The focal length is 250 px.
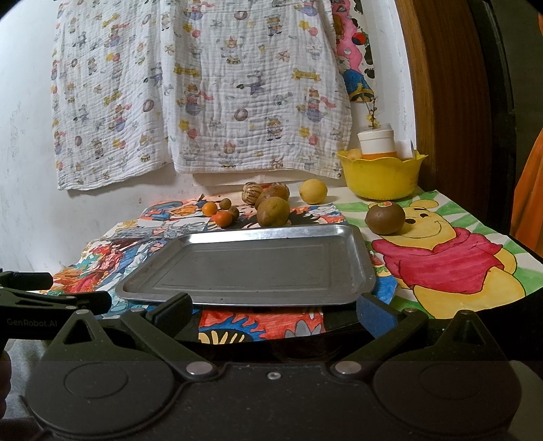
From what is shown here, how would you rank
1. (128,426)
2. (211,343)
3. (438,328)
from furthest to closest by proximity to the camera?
(211,343)
(438,328)
(128,426)

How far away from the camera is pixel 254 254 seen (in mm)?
356

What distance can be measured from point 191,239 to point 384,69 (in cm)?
64.1

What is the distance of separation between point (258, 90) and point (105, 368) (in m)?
0.643

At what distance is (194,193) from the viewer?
2.264ft

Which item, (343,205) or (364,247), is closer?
(364,247)

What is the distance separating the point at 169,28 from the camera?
1.506 feet

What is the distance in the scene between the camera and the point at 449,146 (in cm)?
46.8

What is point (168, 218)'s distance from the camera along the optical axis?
0.583 metres

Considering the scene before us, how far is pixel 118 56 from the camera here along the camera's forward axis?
0.513 meters

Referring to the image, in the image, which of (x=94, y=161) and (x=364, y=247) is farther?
(x=94, y=161)

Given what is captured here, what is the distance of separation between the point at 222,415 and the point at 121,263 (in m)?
0.418

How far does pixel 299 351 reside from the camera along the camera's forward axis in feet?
0.643

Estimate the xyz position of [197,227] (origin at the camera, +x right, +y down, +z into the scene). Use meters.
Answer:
(-0.157, -0.014, 0.499)

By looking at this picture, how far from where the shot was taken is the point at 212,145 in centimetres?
60.1

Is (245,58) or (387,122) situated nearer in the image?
(245,58)

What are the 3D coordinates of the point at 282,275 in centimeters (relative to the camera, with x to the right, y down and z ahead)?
(0.9, 4.8, 29.4)

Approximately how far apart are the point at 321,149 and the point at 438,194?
305 millimetres

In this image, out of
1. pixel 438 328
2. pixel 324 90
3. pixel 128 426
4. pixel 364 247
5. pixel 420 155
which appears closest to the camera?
pixel 128 426

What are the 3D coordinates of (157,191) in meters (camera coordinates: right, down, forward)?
(-0.346, -0.125, 0.690)

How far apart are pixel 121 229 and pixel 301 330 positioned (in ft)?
1.585

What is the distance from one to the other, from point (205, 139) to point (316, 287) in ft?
1.621

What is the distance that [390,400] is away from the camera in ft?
0.135
